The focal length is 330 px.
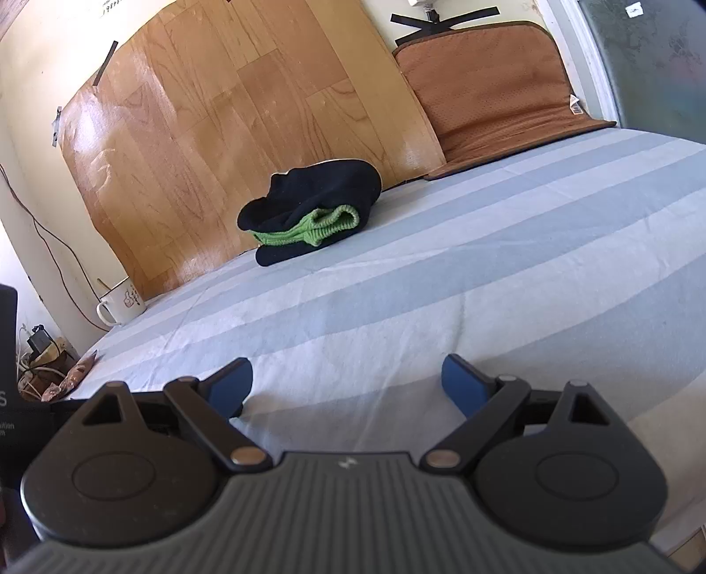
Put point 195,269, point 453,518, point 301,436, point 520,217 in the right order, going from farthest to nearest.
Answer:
point 195,269 → point 520,217 → point 301,436 → point 453,518

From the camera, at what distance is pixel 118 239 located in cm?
68.1

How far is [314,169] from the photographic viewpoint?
50.2cm

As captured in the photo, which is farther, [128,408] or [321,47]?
[321,47]

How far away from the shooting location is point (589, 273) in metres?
0.161

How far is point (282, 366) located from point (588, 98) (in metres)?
0.744

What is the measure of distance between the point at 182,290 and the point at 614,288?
702mm

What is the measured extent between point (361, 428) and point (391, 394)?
0.079 feet

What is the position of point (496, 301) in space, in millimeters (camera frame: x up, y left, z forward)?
(-10, -92, 186)

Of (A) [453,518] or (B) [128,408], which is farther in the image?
(B) [128,408]

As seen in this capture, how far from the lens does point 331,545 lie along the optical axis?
1.43 inches

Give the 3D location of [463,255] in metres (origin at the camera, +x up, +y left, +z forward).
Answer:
(0.023, -0.092, 0.248)

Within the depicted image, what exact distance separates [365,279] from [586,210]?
0.205 meters

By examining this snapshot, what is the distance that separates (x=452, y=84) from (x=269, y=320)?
20.79 inches

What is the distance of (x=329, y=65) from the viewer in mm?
515

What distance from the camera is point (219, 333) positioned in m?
0.330

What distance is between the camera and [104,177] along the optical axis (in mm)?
602

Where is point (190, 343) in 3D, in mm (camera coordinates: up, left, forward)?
(-67, 179, 345)

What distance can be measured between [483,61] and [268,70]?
1.358 feet

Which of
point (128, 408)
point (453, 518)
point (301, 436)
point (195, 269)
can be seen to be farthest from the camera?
point (195, 269)

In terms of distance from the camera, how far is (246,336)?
0.970 ft

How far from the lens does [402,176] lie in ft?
1.937
